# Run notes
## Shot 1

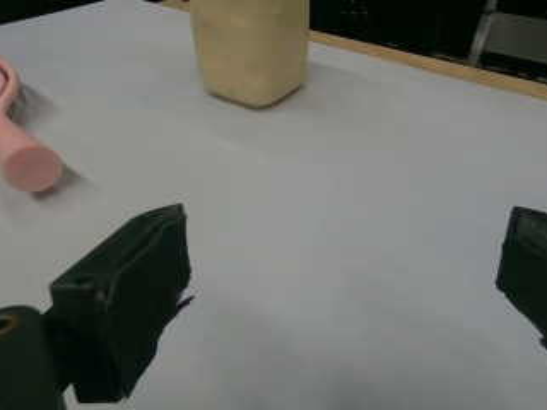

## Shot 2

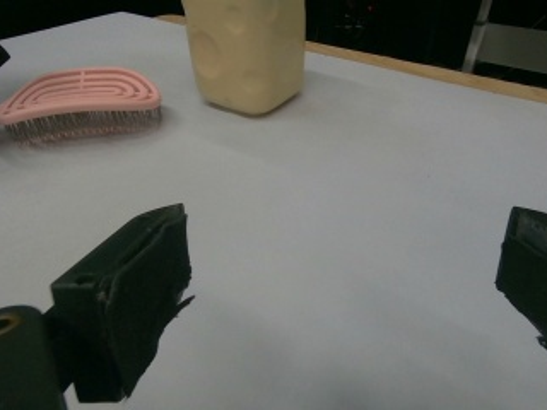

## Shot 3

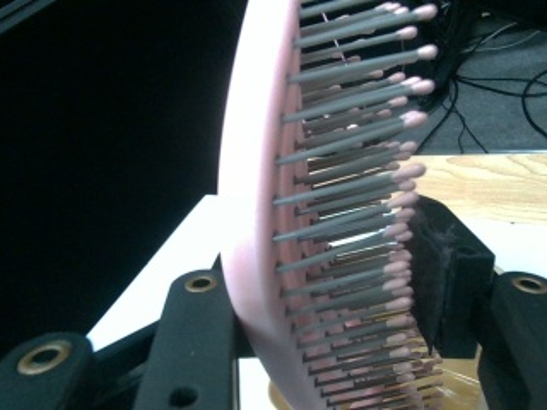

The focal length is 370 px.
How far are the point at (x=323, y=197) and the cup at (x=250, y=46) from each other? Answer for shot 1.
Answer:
Approx. 13.9 centimetres.
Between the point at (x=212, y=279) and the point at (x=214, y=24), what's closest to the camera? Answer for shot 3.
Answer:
The point at (x=212, y=279).
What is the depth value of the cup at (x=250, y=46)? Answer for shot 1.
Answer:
Approx. 29.4 centimetres.
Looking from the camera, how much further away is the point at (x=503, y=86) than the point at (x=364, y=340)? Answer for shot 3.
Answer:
Approx. 119.8 centimetres.
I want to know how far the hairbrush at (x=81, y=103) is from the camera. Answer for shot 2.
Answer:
Approx. 29.1 centimetres.
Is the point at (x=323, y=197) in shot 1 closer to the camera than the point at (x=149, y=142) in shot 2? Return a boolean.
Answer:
True
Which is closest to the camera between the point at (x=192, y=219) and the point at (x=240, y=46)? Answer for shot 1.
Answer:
The point at (x=192, y=219).
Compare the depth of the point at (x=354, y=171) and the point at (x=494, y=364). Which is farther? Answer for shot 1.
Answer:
The point at (x=354, y=171).
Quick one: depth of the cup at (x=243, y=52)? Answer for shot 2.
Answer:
Approx. 29.2 centimetres.
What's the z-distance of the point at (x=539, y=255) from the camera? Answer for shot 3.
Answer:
Approx. 22.5 centimetres.
